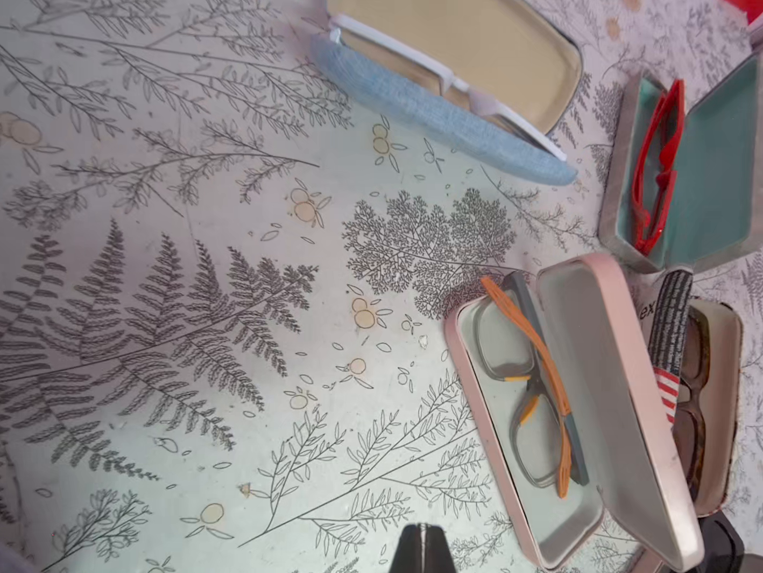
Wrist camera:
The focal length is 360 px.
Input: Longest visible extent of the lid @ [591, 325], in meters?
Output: approximately 0.164 m
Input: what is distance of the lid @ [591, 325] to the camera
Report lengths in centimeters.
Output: approximately 18.8 cm
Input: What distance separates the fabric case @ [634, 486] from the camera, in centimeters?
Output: approximately 20.1 cm
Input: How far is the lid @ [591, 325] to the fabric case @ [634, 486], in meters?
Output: approximately 0.090 m
